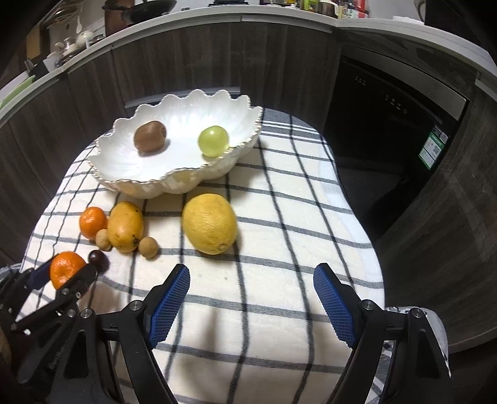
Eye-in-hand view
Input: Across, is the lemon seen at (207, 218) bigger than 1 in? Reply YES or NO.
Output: YES
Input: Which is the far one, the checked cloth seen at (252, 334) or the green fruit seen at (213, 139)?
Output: green fruit
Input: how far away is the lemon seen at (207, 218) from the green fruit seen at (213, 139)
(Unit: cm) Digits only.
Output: 13.9
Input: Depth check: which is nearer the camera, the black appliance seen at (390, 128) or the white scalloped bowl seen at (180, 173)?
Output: white scalloped bowl
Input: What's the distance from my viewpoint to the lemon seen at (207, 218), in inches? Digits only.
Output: 6.5
